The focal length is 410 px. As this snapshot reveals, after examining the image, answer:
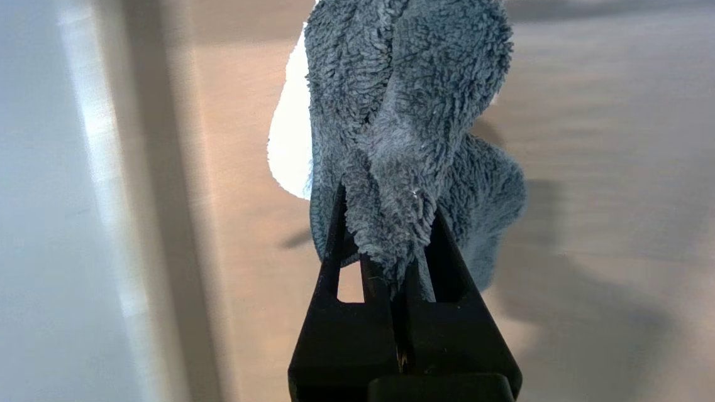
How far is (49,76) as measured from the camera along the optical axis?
23.5cm

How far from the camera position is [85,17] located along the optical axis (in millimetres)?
248

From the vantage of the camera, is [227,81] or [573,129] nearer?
[573,129]

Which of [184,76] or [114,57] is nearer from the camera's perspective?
[114,57]

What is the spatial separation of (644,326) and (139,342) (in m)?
0.360

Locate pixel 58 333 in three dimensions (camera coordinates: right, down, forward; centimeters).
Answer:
(-18.9, 8.4, 25.4)

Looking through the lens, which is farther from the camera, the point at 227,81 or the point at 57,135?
the point at 227,81

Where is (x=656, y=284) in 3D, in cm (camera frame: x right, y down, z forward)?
(18.6, 5.2, 26.0)

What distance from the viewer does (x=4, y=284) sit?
22.0cm

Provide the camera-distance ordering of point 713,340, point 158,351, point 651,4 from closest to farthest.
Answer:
point 651,4
point 713,340
point 158,351

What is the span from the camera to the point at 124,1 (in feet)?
0.876

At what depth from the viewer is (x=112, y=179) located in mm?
278

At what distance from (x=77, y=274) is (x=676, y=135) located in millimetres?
372

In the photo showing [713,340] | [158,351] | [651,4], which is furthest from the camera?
[158,351]

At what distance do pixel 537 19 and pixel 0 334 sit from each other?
348mm

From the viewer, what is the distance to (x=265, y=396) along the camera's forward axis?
39.0cm

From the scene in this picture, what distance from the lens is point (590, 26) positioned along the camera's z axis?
22.8 cm

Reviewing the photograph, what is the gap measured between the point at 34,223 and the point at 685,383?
419 mm

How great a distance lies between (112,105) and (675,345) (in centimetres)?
40.1

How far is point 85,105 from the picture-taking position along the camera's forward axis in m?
0.257

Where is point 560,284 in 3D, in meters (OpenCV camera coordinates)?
(0.135, 0.056, 0.277)

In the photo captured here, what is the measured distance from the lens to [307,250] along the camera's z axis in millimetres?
325

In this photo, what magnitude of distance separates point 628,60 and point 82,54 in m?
0.322
